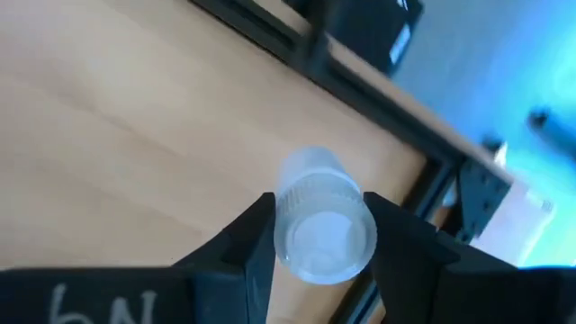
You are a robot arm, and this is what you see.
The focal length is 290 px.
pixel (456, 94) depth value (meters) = 0.27
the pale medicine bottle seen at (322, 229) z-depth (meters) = 0.08
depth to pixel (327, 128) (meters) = 0.24
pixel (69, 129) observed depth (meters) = 0.20
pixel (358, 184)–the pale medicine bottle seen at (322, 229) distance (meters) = 0.18
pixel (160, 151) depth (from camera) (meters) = 0.21
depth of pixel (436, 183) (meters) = 0.25
